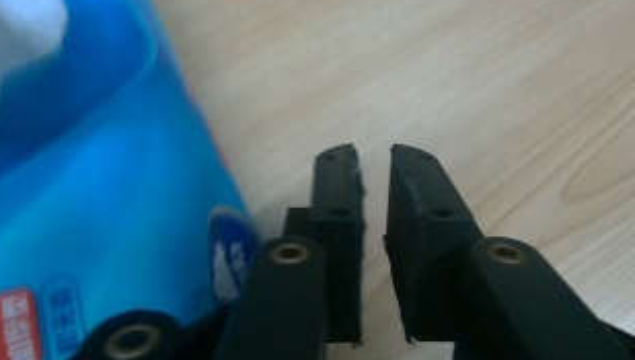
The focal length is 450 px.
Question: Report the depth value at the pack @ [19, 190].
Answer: The depth is 120mm.

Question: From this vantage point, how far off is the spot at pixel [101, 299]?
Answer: Estimated at 106mm.

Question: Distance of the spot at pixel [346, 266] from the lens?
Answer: About 80mm.

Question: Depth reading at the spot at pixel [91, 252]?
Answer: Depth: 112mm.

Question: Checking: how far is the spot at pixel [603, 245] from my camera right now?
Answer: Around 132mm.

